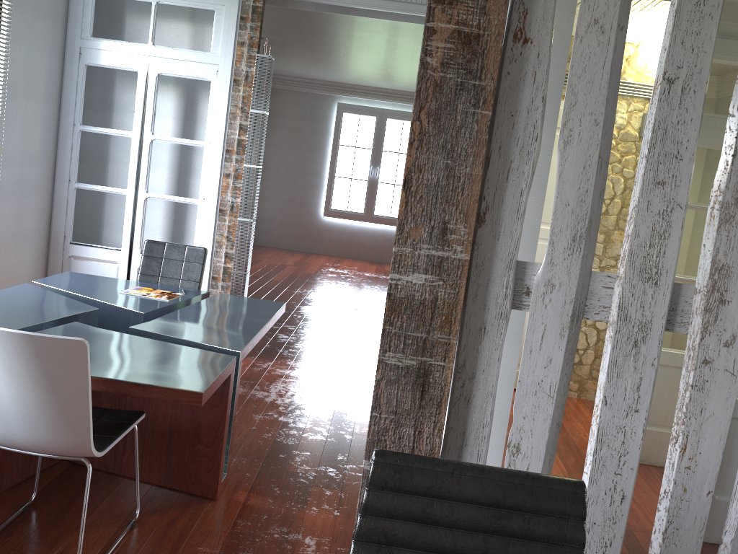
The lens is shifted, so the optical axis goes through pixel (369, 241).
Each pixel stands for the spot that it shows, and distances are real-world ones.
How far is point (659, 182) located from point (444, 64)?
0.57 m

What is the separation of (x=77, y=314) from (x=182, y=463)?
3.09 ft

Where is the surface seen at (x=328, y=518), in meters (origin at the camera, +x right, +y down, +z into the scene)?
(-0.18, 1.24, 2.87)

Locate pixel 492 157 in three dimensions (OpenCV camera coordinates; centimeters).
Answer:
(29, -19, 148)

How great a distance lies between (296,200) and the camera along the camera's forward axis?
1133 cm

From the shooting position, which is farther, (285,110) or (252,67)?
(285,110)

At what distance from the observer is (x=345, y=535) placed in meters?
2.75

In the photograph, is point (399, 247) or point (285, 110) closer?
point (399, 247)

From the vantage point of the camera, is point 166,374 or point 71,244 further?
point 71,244

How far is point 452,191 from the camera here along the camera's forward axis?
1457 millimetres

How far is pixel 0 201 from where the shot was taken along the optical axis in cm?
420

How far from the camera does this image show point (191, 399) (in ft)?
7.88

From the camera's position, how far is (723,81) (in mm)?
6447

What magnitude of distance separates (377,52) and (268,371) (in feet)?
14.8

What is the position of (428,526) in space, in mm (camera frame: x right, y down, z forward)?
(114, 548, 1226)

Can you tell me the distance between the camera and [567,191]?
1.49 metres

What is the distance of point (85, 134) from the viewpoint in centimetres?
512

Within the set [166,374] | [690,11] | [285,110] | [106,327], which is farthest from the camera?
[285,110]

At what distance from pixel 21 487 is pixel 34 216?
2407 millimetres

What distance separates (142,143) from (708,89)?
557 cm

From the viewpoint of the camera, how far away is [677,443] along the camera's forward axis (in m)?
1.54

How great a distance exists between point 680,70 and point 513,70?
0.38 metres

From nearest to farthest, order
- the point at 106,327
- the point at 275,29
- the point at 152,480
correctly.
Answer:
the point at 152,480 < the point at 106,327 < the point at 275,29
